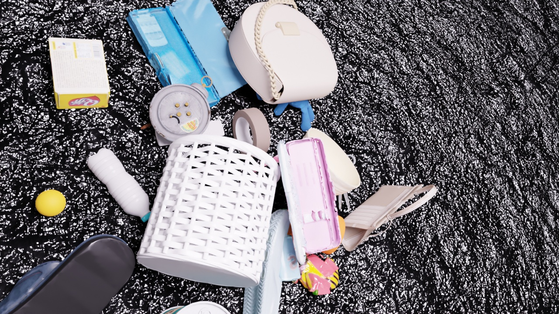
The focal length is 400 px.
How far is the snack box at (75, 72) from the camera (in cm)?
68.4
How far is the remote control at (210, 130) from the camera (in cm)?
76.2
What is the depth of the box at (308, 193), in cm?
67.0
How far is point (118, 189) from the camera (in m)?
0.636
